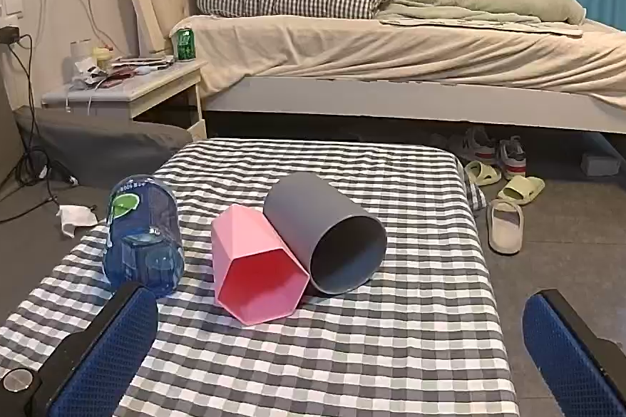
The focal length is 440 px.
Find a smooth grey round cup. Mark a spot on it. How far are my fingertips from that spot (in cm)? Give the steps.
Where the fingertips would meet: pixel (346, 282), depth ≈ 12.9 cm
Smooth grey round cup: pixel (333, 217), depth ≈ 32.1 cm
Ahead = object depth − fingertip depth = 32.1 − 12.9 = 19.2 cm
Right of the fingertips ≈ -0.8 cm
Down from the fingertips ≈ 0.5 cm
Total distance = √(ahead² + right² + down²) = √(19.2² + (-0.8)² + 0.5²) = 19.2 cm
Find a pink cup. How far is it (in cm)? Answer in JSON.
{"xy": [262, 281], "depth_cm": 30.8}
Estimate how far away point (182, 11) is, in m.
1.73
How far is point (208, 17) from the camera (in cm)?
173.2
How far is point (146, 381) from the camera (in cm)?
25.0
